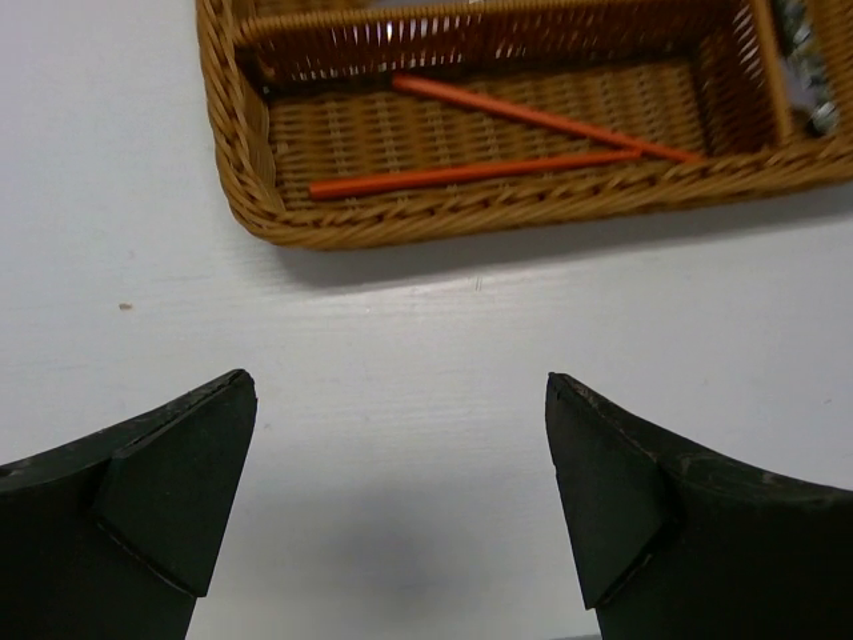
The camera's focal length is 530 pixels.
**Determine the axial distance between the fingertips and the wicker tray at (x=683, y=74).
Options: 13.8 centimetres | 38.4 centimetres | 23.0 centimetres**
23.0 centimetres

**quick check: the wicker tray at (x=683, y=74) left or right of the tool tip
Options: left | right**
right

